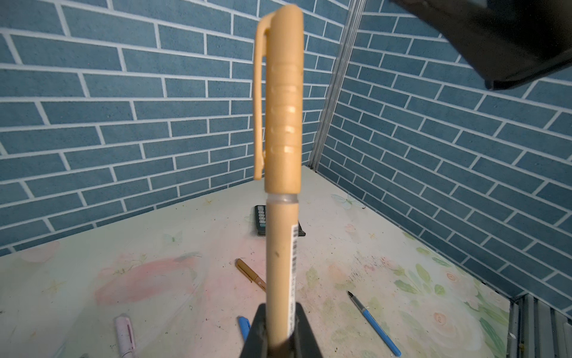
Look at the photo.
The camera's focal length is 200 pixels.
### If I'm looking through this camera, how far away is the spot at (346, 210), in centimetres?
67

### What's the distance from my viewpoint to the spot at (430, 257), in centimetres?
57

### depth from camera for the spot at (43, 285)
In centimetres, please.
35

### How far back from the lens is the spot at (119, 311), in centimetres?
34

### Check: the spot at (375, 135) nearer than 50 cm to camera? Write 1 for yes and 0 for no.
0

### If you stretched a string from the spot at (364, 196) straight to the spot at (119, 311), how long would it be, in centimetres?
77

